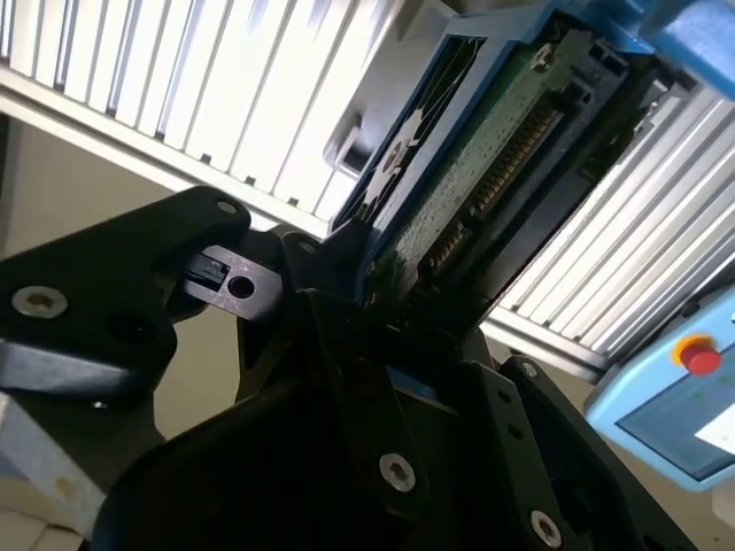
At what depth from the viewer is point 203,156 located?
38.6cm

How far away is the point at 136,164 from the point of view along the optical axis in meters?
0.387

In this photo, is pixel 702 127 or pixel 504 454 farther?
pixel 702 127

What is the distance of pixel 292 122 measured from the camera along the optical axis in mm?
365

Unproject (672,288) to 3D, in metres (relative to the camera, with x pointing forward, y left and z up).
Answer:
(0.428, -0.292, -0.015)

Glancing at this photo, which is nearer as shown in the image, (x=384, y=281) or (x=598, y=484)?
(x=598, y=484)

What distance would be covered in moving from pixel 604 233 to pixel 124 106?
42.1cm

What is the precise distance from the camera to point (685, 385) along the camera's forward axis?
0.441m

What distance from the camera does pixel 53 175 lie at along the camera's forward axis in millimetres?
1259

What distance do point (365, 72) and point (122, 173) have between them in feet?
3.747

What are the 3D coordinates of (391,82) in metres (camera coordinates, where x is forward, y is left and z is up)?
(0.339, -0.019, 0.143)

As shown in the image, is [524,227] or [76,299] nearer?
[76,299]

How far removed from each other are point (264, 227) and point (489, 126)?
329 mm

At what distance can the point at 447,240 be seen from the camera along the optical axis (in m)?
0.102

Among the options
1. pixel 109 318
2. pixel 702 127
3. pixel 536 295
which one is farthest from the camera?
pixel 536 295

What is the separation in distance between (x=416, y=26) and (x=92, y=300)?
0.316 meters

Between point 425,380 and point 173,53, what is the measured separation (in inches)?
13.42

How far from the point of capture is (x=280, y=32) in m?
0.332

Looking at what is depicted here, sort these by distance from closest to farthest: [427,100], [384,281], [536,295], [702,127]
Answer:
[384,281] < [427,100] < [702,127] < [536,295]

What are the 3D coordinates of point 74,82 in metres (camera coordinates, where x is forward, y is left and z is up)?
(0.357, 0.231, 0.152)

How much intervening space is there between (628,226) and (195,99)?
0.381 meters

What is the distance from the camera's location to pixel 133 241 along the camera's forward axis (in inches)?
3.41

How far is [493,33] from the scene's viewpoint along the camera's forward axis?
0.122m
